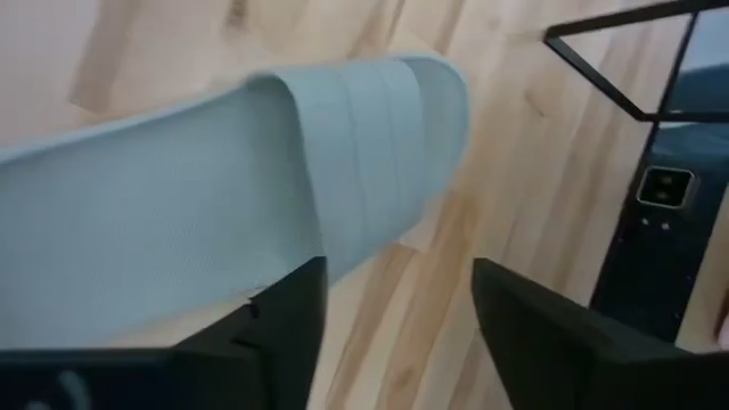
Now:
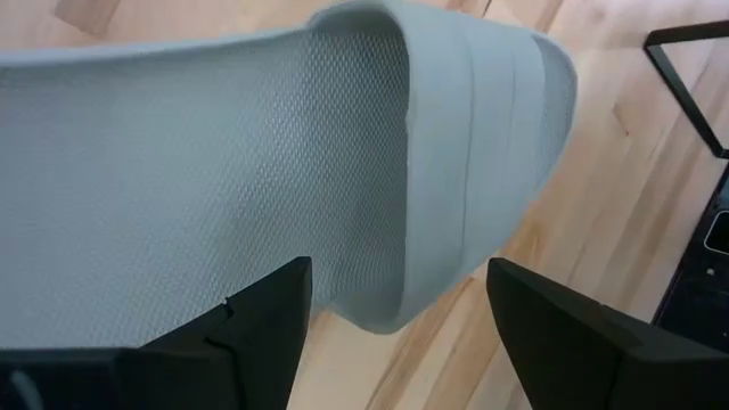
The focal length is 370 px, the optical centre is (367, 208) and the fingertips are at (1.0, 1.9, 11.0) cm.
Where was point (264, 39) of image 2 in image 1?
[212, 100]
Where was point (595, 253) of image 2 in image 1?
[530, 217]
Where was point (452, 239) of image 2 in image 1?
[359, 232]
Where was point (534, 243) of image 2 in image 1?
[469, 214]
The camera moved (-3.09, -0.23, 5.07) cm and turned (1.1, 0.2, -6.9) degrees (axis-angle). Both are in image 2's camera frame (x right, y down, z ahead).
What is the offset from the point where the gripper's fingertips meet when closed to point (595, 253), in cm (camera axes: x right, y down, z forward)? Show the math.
Same point in image 1: (530, 217)
Lens distortion: small
Corrected for the turn = (530, 217) rotated by (-1.1, -0.2, 6.9) degrees = (526, 244)
Shift in x = 526 - 595 = -69 px
Pixels from centre = 526 - 367 = 159 px
Depth = (focal length · move right - pixels from centre · move ahead) / shift = (370 · (-3.09) - 159 · 5.07) / (-69) = (-1143.3 - 806.13) / (-69) = -1949.43 / (-69) = 28.3 cm
Right of the camera ≈ 17.6 cm
Down from the camera ≈ 3.5 cm
Offset = (right, down, depth) - fingertips = (17.6, 3.5, 28.3) - (1.0, 1.9, 11.0) = (16.6, 1.6, 17.3) cm
Between the fingers? no
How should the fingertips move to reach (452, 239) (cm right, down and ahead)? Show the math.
Same point in image 1: (359, 232)
Lens distortion: small
Corrected for the turn = (359, 232) rotated by (-1.1, -0.2, 6.9) degrees = (354, 238)
Shift in x = 354 - 452 = -98 px
Pixels from centre = 354 - 367 = -13 px
Depth = (focal length · move right - pixels from centre · move ahead) / shift = (370 · (-3.09) - (-13) · 5.07) / (-98) = (-1143.3 - (-65.91)) / (-98) = -1077.39 / (-98) = 11.0 cm
Right of the camera = (x - centre x) · depth / focal length = (452 - 367) · 11.0 / 370 = 2.5 cm
Down from the camera = (y - centre y) · depth / focal length = (239 - 208) · 11.0 / 370 = 0.9 cm
Offset = (right, down, depth) - fingertips = (2.5, 0.9, 11.0) - (1.0, 1.9, 11.0) = (1.5, -1.0, 0.0) cm
Between the fingers? yes
